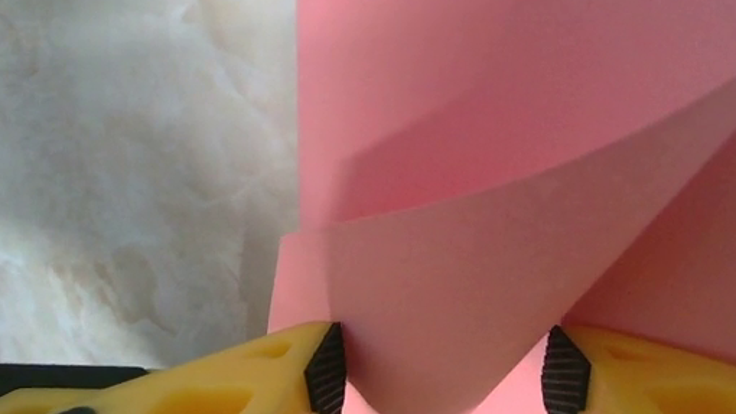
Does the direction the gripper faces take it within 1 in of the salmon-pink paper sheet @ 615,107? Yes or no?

No

